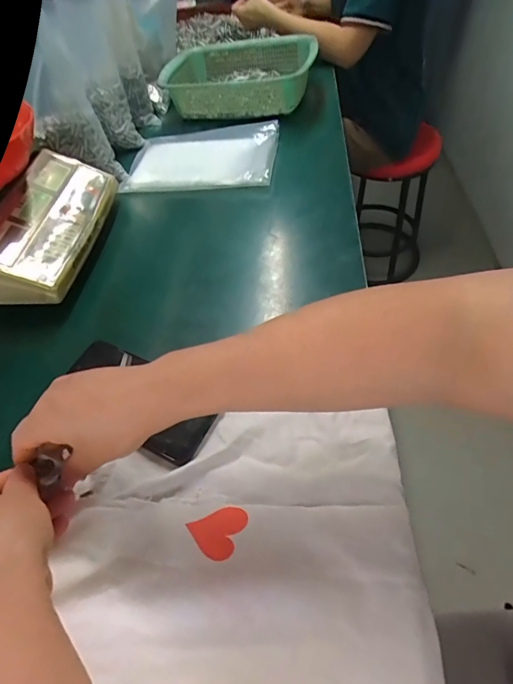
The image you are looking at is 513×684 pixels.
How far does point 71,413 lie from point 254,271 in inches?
18.31

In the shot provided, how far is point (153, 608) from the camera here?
286 mm

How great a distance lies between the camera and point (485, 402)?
0.246m

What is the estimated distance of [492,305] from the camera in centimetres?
22.4

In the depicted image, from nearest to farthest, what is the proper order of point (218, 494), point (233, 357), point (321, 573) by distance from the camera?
1. point (233, 357)
2. point (321, 573)
3. point (218, 494)

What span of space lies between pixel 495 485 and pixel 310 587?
52.0 cm

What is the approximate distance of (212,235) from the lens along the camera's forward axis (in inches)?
25.85

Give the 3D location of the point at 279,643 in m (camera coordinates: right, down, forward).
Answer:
(0.016, 0.207, 0.275)

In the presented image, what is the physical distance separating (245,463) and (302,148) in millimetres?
529

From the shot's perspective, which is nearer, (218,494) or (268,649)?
(268,649)

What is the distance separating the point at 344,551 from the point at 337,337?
173 millimetres

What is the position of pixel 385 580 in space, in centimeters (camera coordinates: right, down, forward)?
(9.3, 17.3, 29.0)

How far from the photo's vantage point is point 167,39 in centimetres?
78.5

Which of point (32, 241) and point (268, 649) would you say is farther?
point (32, 241)

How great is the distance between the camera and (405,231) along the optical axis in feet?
6.128

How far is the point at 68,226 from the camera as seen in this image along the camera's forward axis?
1.712 ft

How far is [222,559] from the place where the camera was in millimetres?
305

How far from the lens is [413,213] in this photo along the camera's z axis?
1.460 meters

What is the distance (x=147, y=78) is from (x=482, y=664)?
102.1 cm

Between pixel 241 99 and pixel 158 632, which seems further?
pixel 241 99

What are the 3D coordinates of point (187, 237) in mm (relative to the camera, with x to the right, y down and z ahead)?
(-114, -171, 662)

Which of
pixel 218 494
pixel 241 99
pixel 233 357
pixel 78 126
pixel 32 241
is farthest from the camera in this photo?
pixel 241 99

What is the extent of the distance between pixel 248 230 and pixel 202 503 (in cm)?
43.9
